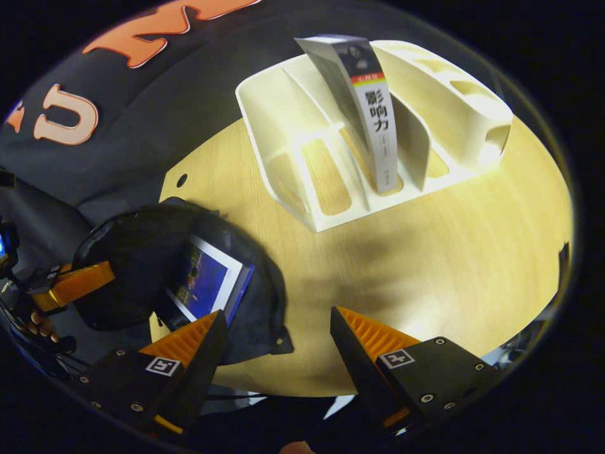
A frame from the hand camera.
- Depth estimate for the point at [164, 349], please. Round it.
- 7cm
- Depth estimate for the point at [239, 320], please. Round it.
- 26cm
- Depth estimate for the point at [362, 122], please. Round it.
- 15cm
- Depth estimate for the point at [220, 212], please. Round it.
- 41cm
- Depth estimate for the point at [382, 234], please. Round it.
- 25cm
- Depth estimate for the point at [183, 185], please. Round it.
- 54cm
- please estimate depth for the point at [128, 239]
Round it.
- 16cm
